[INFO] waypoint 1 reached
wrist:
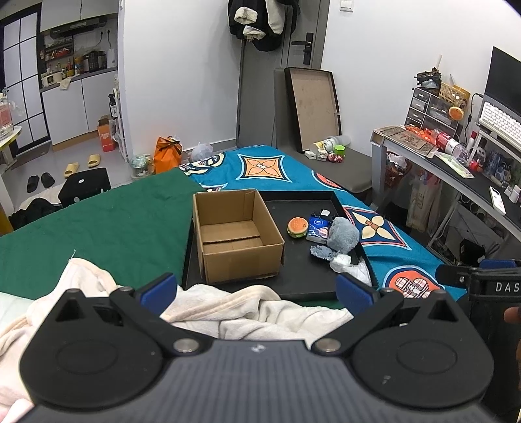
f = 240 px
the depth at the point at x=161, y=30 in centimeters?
109.3
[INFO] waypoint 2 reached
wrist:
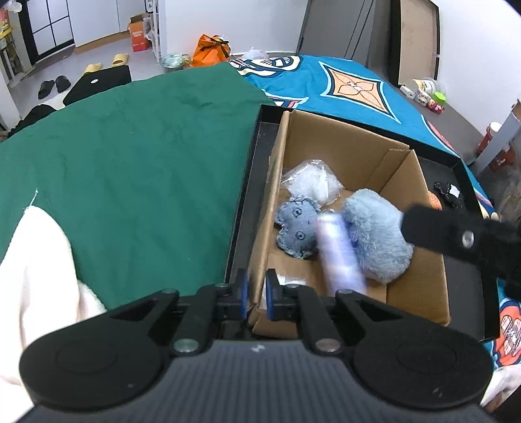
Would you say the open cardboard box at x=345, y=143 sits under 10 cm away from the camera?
No.
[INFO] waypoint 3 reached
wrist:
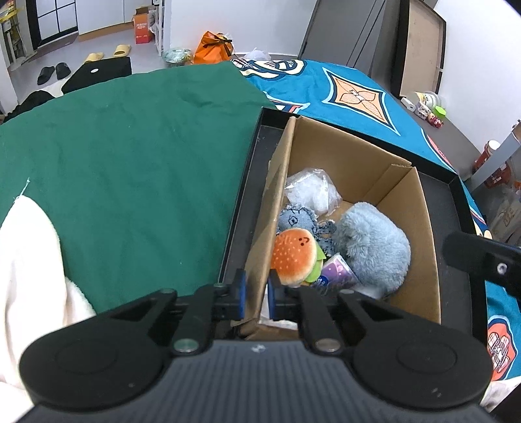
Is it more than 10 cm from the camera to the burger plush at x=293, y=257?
Yes.
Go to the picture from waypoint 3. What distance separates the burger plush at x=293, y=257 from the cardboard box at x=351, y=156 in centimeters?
13.0
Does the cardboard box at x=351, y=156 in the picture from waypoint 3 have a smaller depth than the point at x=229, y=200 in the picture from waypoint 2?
Yes.
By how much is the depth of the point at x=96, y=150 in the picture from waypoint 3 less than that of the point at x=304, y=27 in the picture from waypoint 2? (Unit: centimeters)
93.8
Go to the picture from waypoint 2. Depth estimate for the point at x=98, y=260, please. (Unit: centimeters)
22.3
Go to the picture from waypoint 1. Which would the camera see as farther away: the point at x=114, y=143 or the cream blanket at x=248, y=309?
point at x=114, y=143
